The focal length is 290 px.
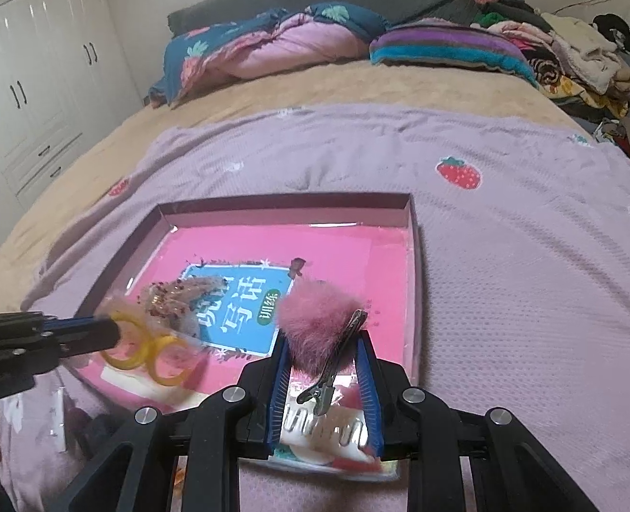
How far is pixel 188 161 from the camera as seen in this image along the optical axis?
47.3 cm

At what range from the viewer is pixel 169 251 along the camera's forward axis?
31.7cm

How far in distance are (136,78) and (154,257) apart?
2.861 metres

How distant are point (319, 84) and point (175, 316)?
78.3 cm

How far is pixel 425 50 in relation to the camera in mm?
781

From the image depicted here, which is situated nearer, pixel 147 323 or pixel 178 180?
pixel 147 323

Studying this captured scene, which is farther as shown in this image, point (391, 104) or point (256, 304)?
point (391, 104)

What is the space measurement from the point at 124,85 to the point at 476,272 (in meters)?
3.070

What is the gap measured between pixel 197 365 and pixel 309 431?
4.69 inches

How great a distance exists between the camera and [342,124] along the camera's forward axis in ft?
1.520

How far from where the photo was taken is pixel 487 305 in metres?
0.193

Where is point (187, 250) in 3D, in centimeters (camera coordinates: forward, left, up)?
(31.1, 14.5, 0.8)

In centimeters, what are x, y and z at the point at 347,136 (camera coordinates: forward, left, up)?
(42.7, -5.0, 18.6)

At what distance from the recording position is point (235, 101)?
2.697 ft

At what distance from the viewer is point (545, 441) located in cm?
11.2

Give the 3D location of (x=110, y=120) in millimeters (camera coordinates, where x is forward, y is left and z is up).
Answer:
(1929, 1815, 1220)

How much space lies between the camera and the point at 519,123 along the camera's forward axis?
1.360 ft

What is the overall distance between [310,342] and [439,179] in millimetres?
280

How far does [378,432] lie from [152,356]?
15.5cm

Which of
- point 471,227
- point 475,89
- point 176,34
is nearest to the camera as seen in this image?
point 471,227

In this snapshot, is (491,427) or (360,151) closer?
(491,427)

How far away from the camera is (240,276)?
0.262 meters

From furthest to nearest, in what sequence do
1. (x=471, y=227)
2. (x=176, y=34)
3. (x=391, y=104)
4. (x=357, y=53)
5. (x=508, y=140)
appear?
(x=176, y=34) → (x=357, y=53) → (x=391, y=104) → (x=508, y=140) → (x=471, y=227)
